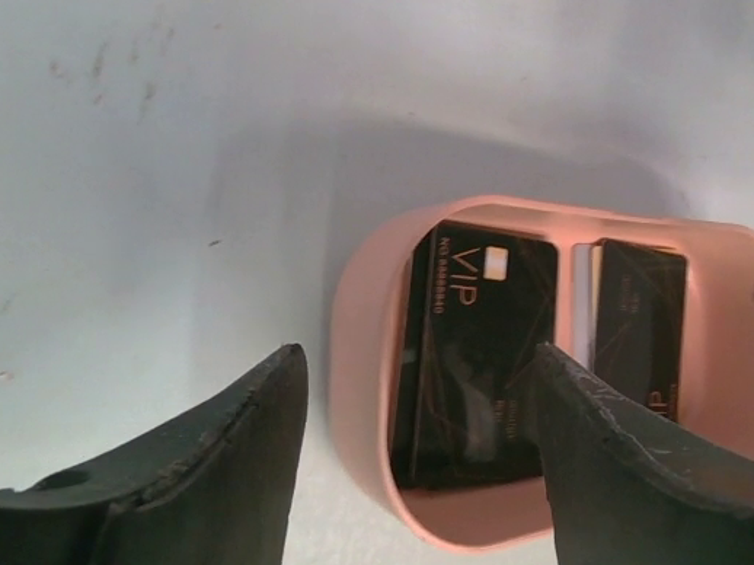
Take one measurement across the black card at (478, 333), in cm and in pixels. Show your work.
Actual size ≈ 8.7 cm
Edges: (464, 485), (488, 228)
Apparent size = √((488 - 464)² + (485 - 228)²) = 258 px
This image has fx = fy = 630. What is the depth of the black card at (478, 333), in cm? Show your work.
Depth = focal length × actual size / apparent size = 630 × 8.7 / 258 = 21.2 cm
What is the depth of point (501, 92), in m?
0.234
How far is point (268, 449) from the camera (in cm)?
11.1
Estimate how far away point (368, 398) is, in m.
0.171
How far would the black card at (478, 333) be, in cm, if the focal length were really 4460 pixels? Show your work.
Depth = focal length × actual size / apparent size = 4460 × 8.7 / 258 = 150.4 cm
